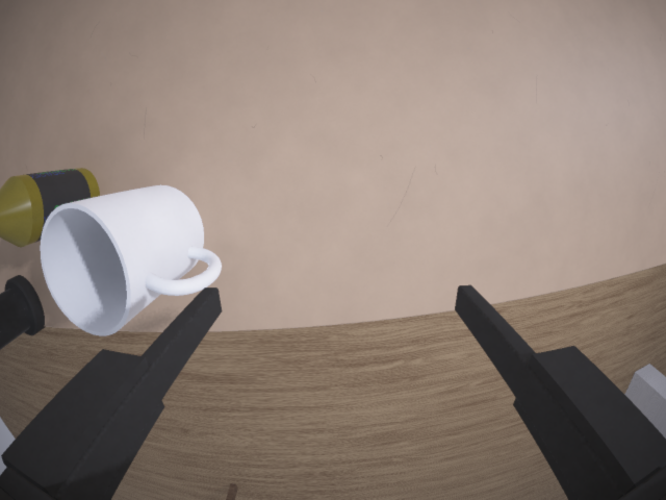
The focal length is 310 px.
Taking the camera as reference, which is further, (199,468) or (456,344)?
(199,468)

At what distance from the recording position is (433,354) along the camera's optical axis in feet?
4.388

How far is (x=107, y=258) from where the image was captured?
8.71 inches

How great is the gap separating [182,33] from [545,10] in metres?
0.361

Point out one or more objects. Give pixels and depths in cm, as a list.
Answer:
- bottle (30,203): 15.6 cm
- mug (143,247): 16.5 cm

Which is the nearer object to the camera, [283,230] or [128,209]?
[128,209]

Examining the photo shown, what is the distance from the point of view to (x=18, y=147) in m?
0.226

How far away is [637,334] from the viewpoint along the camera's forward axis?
136.3cm

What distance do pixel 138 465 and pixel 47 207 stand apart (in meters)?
2.712

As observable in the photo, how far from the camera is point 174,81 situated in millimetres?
220

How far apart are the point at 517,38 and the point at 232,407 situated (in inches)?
70.04

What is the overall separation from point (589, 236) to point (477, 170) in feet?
0.556

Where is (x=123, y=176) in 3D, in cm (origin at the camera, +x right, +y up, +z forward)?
(-20.3, 7.1, 24.3)

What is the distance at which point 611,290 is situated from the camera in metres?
1.259

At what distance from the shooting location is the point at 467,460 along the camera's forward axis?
1.603 meters

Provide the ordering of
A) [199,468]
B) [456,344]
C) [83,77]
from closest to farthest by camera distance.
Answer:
[83,77] → [456,344] → [199,468]

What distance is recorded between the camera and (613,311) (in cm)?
130.0

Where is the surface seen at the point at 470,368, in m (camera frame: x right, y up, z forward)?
(0.700, -0.600, 1.366)
